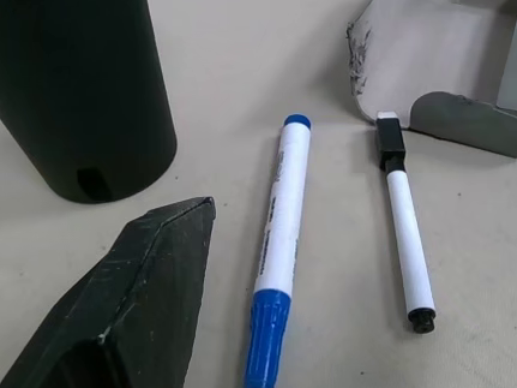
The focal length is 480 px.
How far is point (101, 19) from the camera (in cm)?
13.6
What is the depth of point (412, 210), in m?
0.17
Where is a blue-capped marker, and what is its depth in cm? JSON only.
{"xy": [271, 303], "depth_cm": 13.6}
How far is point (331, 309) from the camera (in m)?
0.15
